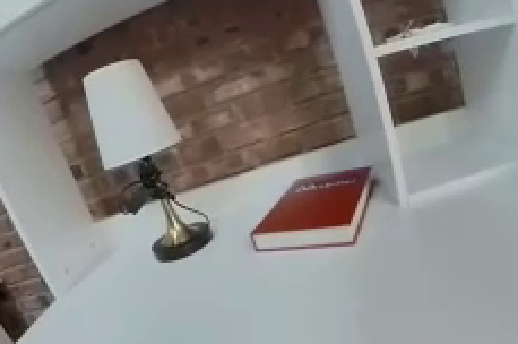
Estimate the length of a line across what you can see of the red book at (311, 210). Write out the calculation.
True span ≈ 17.4 cm
Opposite edges: (265, 215), (364, 205)
Apparent span = sqrt((364 - 265)^2 + (215 - 205)^2) = 100 px
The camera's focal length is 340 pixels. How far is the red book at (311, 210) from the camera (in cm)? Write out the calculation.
Depth = focal length * true span / apparent span = 340 * 17.4 / 100 = 59.2 cm
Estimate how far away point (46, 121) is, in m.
0.772
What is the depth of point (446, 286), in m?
0.341
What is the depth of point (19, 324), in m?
1.105
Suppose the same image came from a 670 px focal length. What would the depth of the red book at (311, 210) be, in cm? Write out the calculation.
Depth = focal length * true span / apparent span = 670 * 17.4 / 100 = 116.6 cm
